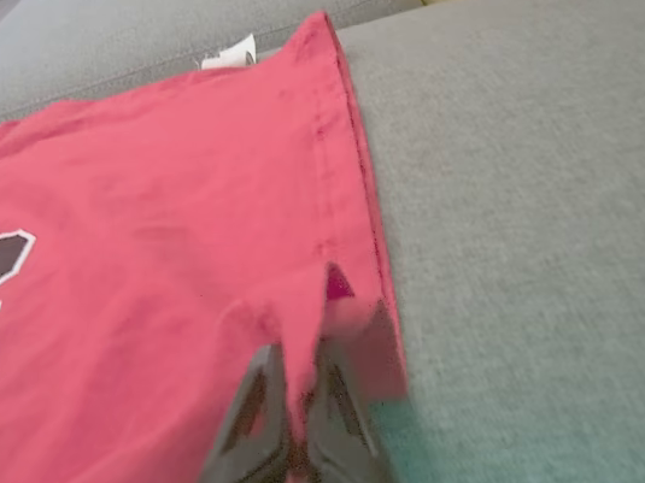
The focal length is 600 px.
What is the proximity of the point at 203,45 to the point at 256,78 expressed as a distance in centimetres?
28.9

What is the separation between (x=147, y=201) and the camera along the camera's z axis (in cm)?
23.2

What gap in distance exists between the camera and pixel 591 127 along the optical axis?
0.219 metres

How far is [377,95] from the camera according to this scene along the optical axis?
27.4 centimetres

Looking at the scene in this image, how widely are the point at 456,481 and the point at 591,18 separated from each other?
24.9 cm

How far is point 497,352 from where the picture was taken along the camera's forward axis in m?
0.153

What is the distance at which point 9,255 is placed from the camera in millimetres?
226

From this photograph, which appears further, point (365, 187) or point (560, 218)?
point (365, 187)

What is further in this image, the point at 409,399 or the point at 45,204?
the point at 45,204

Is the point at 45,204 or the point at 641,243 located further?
the point at 45,204

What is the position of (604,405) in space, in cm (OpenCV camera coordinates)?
(6.5, 3.8, 13.7)

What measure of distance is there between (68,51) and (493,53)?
0.476 meters

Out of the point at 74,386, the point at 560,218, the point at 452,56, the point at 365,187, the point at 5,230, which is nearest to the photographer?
the point at 74,386

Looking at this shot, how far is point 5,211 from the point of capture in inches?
10.11

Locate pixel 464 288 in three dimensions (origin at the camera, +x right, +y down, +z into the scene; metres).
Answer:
(0.040, 0.014, 0.171)

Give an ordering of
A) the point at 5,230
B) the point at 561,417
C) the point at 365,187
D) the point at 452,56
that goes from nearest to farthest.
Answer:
the point at 561,417 → the point at 365,187 → the point at 5,230 → the point at 452,56

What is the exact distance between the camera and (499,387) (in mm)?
145

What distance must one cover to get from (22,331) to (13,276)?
0.035 m

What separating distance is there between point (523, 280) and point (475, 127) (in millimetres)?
85

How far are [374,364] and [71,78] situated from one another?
546 mm

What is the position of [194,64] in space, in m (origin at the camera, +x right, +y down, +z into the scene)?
(-0.120, -0.165, 0.575)

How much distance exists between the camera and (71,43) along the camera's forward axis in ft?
2.020

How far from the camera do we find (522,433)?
0.445 feet
